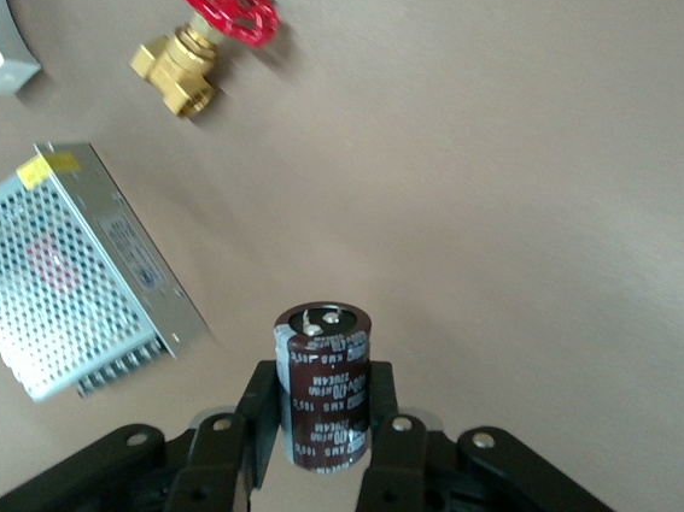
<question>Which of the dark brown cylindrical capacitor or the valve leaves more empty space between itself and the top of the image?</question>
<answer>the dark brown cylindrical capacitor</answer>
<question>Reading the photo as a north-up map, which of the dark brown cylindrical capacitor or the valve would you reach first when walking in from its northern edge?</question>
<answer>the valve</answer>
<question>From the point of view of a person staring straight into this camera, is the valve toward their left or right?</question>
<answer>right</answer>
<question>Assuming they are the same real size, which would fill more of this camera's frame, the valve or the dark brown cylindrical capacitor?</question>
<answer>the dark brown cylindrical capacitor</answer>
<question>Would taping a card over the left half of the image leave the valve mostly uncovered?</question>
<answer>no</answer>
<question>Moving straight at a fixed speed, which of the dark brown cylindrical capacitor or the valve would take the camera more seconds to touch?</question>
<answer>the valve</answer>
